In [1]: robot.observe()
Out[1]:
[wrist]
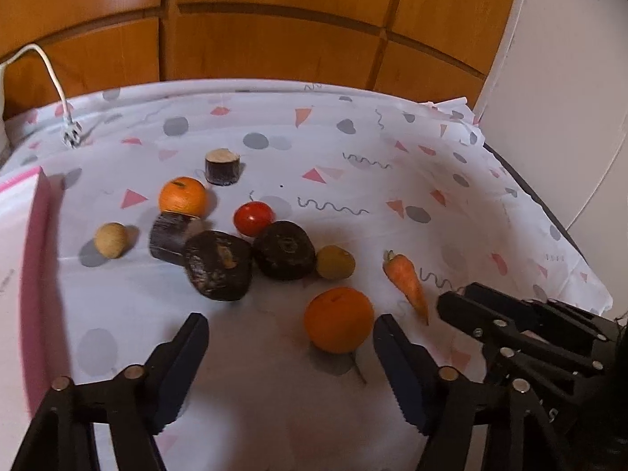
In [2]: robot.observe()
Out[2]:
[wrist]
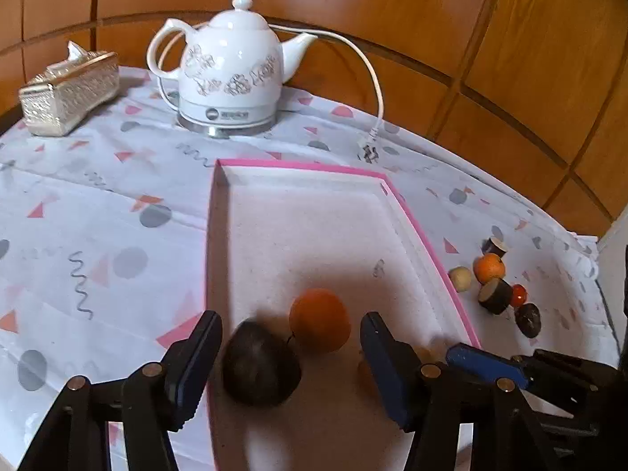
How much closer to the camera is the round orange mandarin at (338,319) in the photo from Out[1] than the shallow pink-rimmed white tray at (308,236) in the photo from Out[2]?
9.9 cm
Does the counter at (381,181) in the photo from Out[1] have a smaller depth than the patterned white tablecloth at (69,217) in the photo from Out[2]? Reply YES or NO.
NO
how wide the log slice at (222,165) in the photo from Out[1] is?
3.6 cm
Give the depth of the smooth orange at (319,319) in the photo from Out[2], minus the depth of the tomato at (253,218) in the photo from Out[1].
-5.6 cm
